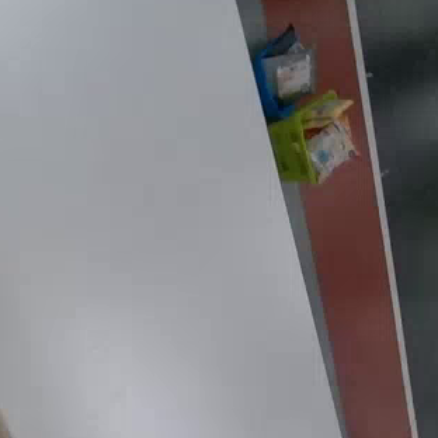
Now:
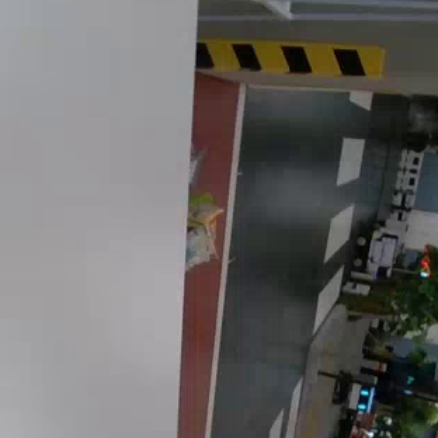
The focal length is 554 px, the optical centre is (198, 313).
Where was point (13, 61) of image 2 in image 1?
out of view
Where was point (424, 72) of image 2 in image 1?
out of view
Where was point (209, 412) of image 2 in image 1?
[401, 344]
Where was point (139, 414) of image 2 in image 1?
[217, 177]
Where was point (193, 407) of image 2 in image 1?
[380, 340]
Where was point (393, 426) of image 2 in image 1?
out of view
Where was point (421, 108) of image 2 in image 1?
out of view
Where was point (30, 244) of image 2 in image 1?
out of view
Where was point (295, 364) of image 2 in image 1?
out of view
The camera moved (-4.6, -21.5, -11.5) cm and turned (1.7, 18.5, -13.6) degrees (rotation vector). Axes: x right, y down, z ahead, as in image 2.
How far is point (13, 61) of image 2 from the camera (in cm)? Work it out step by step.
Same point in image 1: out of view, so can't triangulate
Depth ~ 30.9 cm
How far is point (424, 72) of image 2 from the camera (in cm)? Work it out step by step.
Same point in image 1: out of view, so can't triangulate
Depth ~ 182.6 cm
